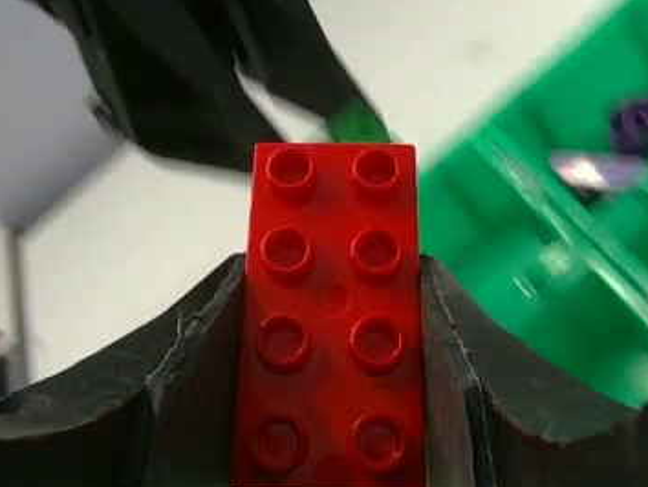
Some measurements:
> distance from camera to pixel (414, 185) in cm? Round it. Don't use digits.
fourteen centimetres
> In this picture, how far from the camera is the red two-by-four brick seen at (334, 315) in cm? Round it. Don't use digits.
thirteen centimetres
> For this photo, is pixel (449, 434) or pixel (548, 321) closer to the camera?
pixel (449, 434)
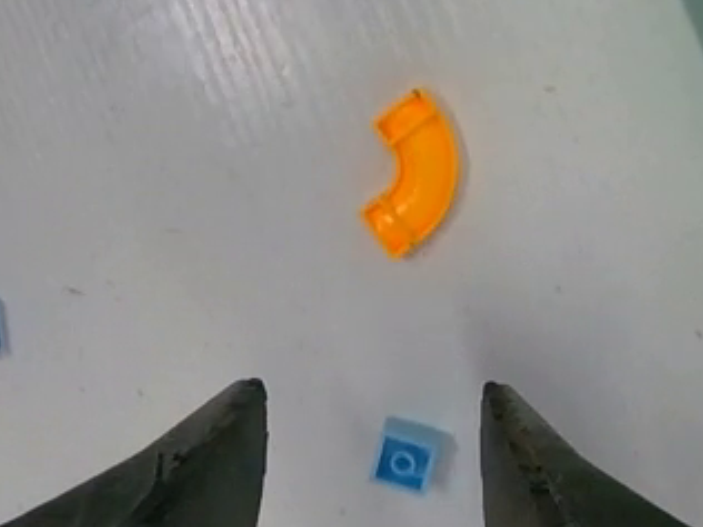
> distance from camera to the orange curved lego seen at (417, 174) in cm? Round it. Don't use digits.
twenty-two centimetres
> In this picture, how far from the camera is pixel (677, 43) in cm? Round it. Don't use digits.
twenty-one centimetres
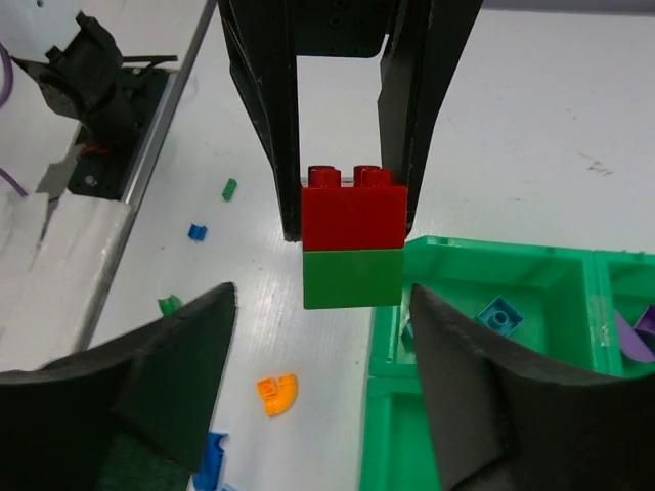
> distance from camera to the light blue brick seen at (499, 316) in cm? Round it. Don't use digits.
thirty-eight centimetres
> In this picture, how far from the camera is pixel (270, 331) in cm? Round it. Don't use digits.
forty-one centimetres
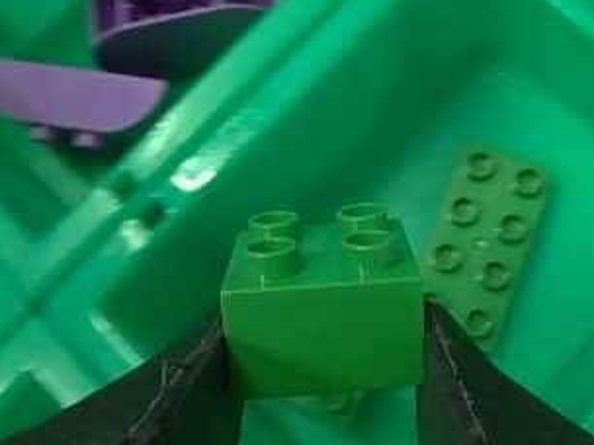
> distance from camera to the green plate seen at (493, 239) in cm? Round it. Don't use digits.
twenty-four centimetres
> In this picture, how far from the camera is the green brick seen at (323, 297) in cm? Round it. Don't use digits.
twelve centimetres
